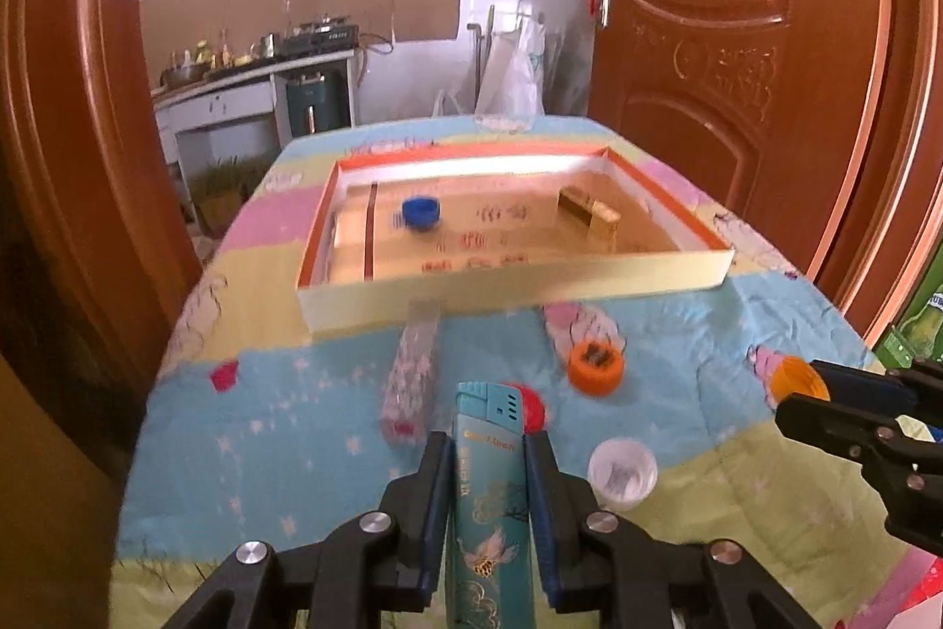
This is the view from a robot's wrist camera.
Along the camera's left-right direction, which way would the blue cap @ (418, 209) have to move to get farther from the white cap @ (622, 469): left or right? left
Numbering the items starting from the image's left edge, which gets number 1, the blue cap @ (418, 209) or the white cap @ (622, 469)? the blue cap
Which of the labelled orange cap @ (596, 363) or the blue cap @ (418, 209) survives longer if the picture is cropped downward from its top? the labelled orange cap
